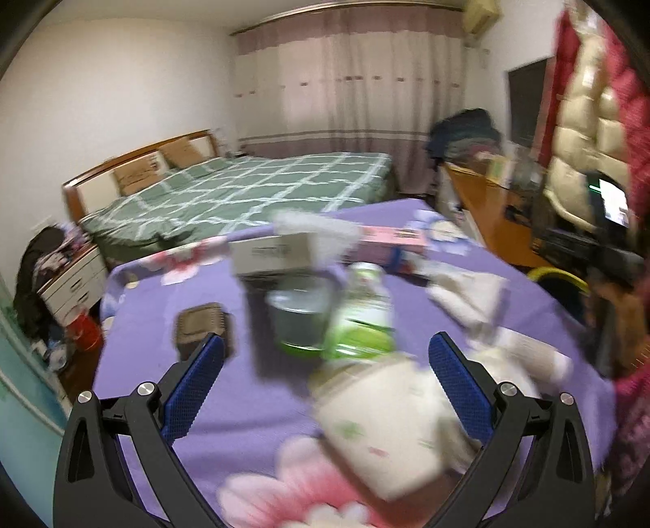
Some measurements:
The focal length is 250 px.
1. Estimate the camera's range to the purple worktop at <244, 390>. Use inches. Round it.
The camera is 8 inches from the purple worktop at <244, 390>.
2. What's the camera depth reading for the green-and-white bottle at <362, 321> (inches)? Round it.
The camera is 8 inches from the green-and-white bottle at <362, 321>.
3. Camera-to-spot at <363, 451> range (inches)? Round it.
About 5 inches.
